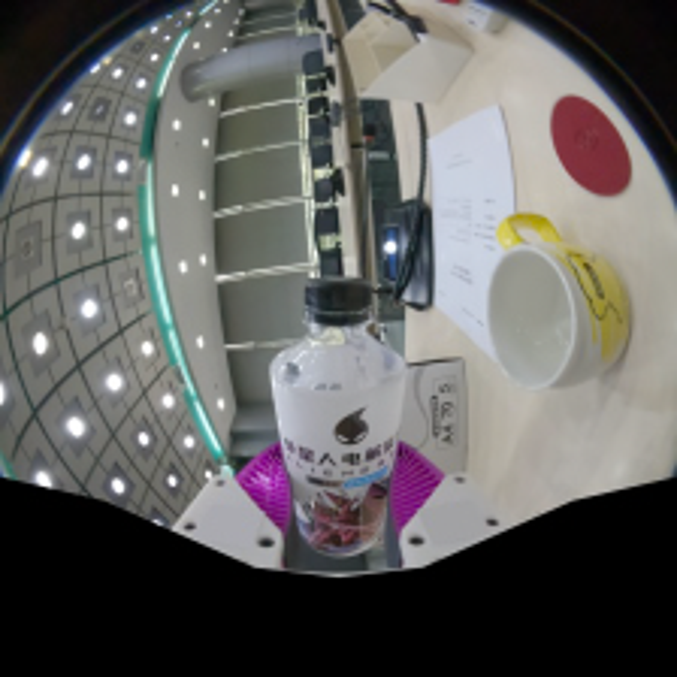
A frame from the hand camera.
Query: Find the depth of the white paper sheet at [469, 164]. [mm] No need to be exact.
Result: 241 millimetres
